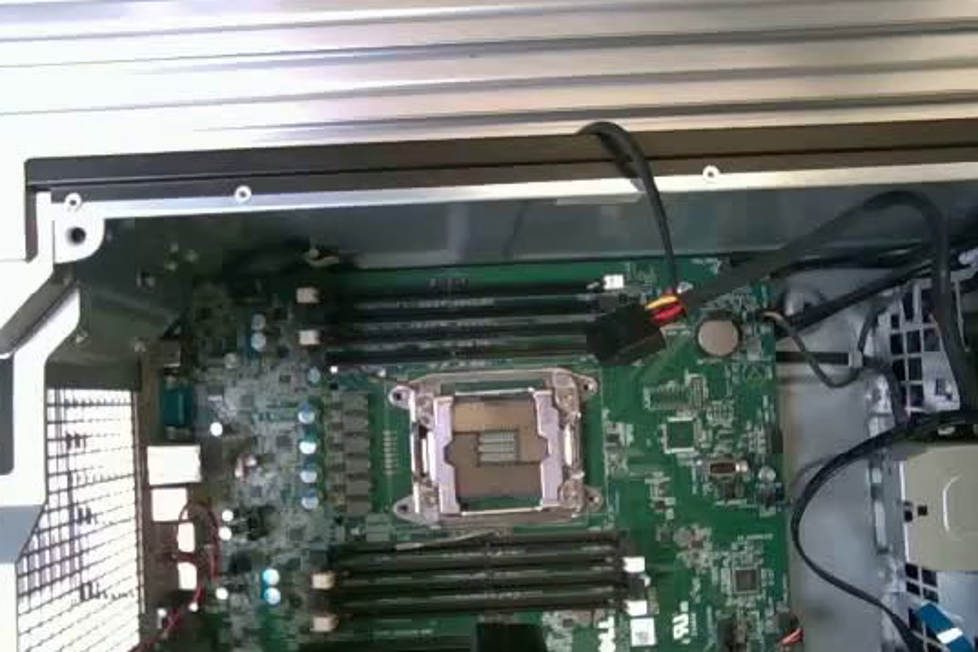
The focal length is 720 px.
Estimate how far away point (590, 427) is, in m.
0.359
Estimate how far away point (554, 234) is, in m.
0.307
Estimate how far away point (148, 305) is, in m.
0.280
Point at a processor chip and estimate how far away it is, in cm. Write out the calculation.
Pixel: (498, 461)
Opposite edges: (412, 451), (581, 445)
Size in pixels = √((581 − 412)² + (451 − 445)²) = 169 px
Actual size ≈ 8.4 cm
Depth = focal length × actual size / size in pixels = 720 × 8.4 / 169 = 35.8 cm
